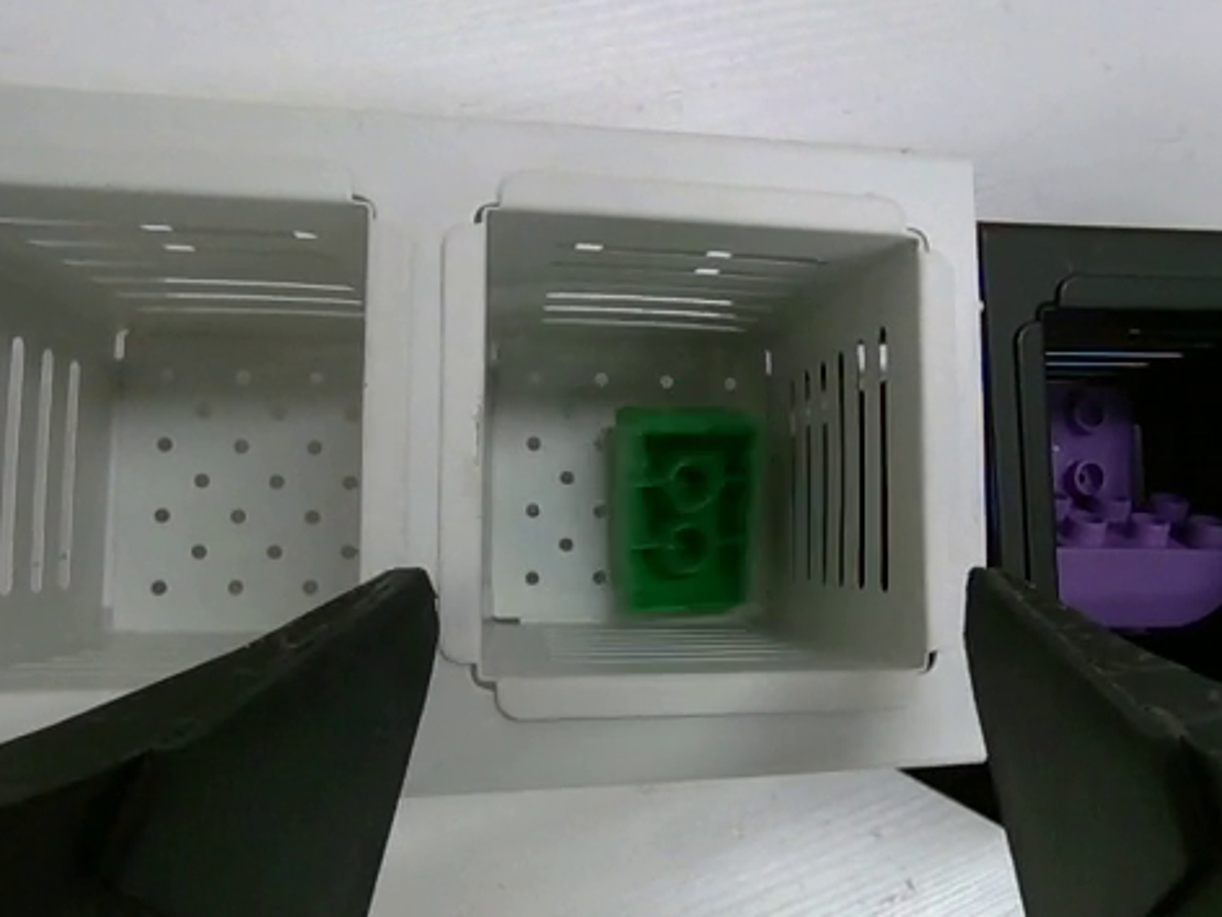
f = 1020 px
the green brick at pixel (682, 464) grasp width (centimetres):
3.4
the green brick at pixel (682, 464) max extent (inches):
2.0
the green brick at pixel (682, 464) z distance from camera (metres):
0.247
